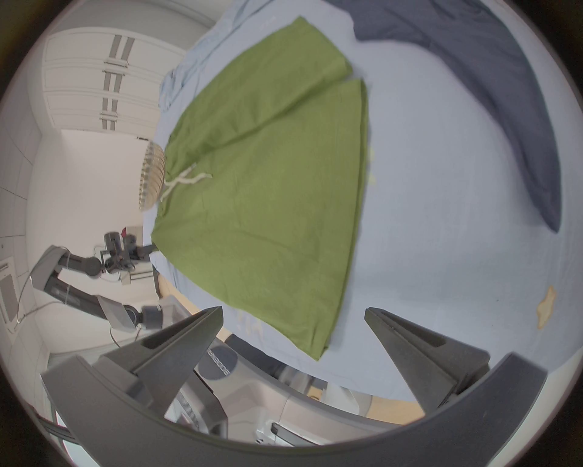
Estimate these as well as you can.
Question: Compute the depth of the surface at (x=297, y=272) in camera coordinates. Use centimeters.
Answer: 14.7 cm.

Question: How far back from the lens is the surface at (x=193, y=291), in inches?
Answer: 11.7 in.

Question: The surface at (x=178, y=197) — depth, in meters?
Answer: 0.329 m.

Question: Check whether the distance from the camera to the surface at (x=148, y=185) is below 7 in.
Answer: Nope.

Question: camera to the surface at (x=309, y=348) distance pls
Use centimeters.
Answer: 13.7 cm.

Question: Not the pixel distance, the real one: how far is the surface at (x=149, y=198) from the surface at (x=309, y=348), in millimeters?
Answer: 628 mm.

